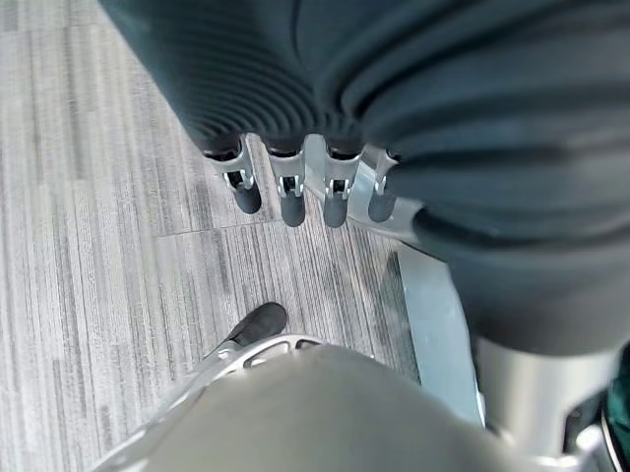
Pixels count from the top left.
need distance point x=484, y=394 to point x=139, y=69
[cm] Roughly is fine. Leave out the unit.
73

Need depth of point x=21, y=336 from the camera. [cm] Roughly is fine. Leave out the unit.
48

distance from point x=527, y=257 to point x=520, y=390? [cm] Roughly is fine. Leave out the unit.
5

